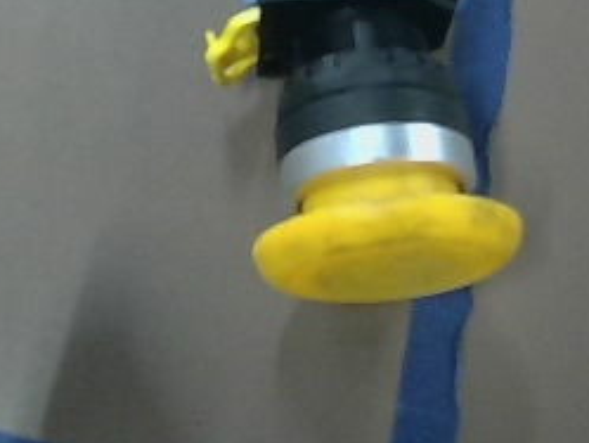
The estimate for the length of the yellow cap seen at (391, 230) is 3.6 cm.
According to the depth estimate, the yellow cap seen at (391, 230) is 14.8 cm from the camera.
